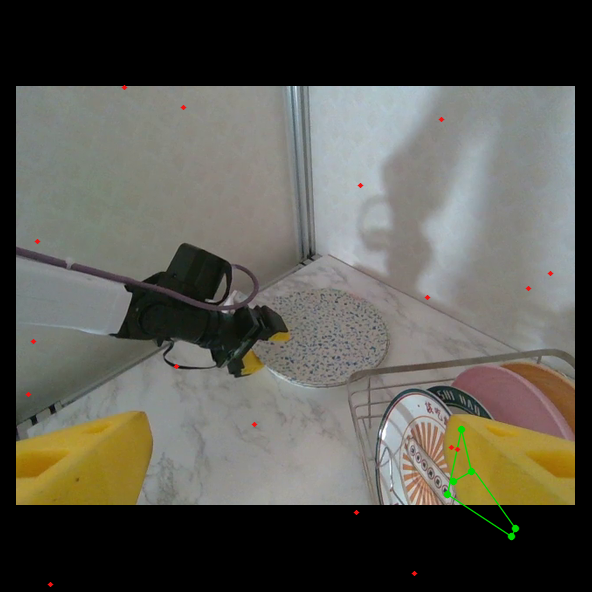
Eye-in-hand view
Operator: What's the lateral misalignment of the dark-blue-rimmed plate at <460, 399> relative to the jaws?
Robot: right by 17.1 centimeters
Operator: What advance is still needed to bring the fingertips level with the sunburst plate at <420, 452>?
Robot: 20.9 centimeters
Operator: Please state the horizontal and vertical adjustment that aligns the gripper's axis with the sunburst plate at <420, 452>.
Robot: right by 13.7 centimeters, then down by 24.7 centimeters
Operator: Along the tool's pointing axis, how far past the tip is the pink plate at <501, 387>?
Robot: 21.2 centimeters
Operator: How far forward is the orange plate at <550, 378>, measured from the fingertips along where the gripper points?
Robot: 20.4 centimeters
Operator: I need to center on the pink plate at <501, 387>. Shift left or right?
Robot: right
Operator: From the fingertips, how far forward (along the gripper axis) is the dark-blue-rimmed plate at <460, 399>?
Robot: 21.6 centimeters
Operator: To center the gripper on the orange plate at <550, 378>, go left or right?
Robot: right
